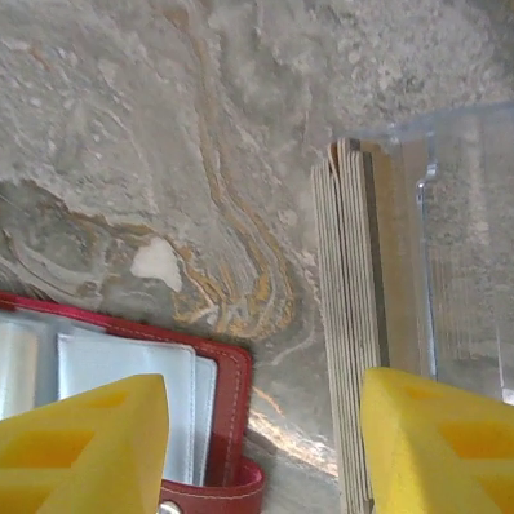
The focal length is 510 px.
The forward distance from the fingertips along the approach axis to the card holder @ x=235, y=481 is 53 mm.
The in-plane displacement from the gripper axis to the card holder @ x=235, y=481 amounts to 9 mm to the left and 97 mm down.
